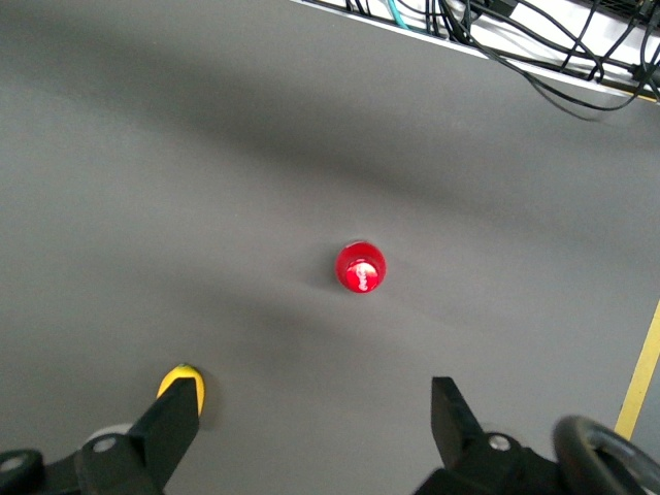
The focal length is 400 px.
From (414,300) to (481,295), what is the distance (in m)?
0.085

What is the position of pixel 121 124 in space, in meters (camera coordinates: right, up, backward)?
(-0.274, 0.159, -0.505)

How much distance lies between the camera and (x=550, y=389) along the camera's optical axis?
50.3 centimetres

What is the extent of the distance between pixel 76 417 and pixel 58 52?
0.477 meters

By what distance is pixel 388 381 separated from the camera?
1.669 feet

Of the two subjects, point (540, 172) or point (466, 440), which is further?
point (540, 172)

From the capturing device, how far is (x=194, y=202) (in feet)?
1.662

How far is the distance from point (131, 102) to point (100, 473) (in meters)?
0.526

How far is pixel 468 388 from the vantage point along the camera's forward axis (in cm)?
50.6

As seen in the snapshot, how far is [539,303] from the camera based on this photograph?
1.635ft

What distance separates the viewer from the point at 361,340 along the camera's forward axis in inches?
19.99

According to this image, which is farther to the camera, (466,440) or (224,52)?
(224,52)

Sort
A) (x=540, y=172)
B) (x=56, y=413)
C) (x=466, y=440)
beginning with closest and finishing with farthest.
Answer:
(x=466, y=440)
(x=540, y=172)
(x=56, y=413)

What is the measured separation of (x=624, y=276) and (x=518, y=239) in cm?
14.1

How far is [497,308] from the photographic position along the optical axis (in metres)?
0.500

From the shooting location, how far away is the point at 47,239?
1.689 ft

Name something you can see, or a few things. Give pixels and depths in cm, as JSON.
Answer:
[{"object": "round shiny red cap", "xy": [361, 268], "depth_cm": 32.2}]

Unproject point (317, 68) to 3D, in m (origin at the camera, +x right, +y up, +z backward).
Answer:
(-0.022, 0.225, -0.495)
